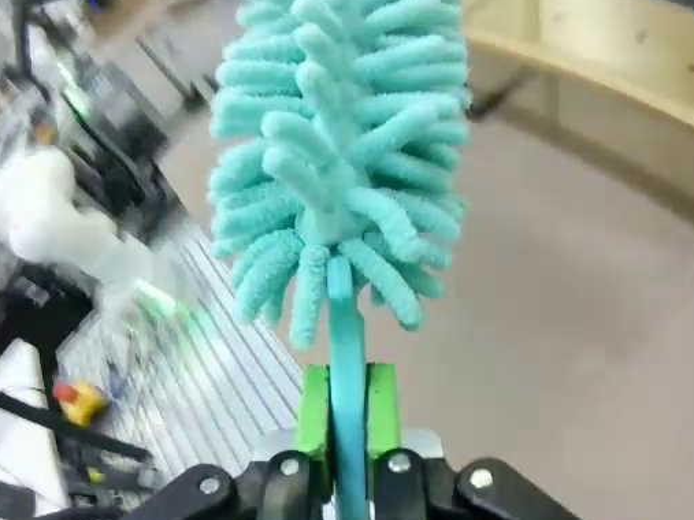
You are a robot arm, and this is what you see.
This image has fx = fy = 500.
Depth estimate for point [585, 401], please. (Unit: cm) Digits only. 43.6
depth from camera for point [100, 19]
(Unit: cm) Digits only. 206.5
How far back from the lens is point [305, 467], in cm? Digits only. 9.8
Is point [389, 329] more remote from the camera than point [43, 326]? No.
